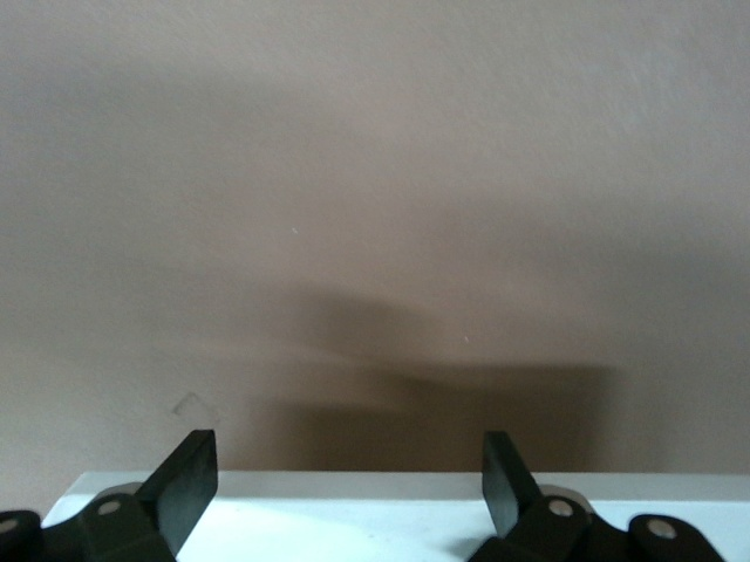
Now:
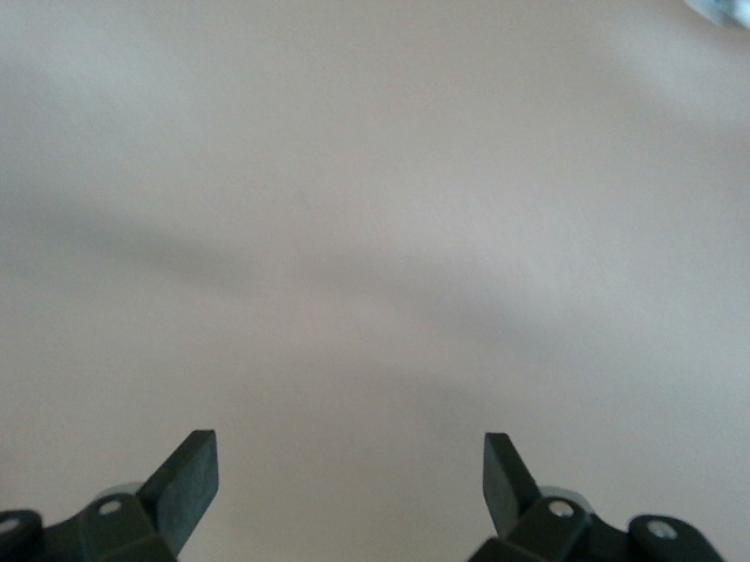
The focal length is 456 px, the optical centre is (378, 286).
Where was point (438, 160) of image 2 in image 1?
out of view
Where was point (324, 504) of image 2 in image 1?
[282, 174]
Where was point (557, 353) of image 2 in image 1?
out of view
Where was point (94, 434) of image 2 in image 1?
out of view
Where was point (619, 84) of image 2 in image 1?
out of view
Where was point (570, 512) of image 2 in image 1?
on the gripper
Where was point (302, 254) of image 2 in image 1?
out of view
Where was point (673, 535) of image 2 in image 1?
on the gripper
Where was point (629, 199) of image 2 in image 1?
out of view
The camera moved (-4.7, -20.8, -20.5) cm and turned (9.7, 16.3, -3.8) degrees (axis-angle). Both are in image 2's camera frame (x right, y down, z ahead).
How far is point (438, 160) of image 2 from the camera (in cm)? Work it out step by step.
In image 1: out of view, so can't triangulate
Depth by eye: about 34.0 cm
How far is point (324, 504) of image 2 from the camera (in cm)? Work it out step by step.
In image 1: (282, 174)
Lens distortion: small
Without the rotation = (282, 174) rotated by (-9.7, -16.3, 3.8) degrees = (145, 235)
Shift in y = 235 - 504 = -269 px
Pixels from centre = 235 - 286 = -51 px
Depth = (focal length * move down - pixels from centre * move ahead) / shift = (456 * (-20.8) - (-51) * (-20.5)) / (-269) = (-9484.8 - 1045.5) / (-269) = -10530.3 / (-269) = 39.1 cm
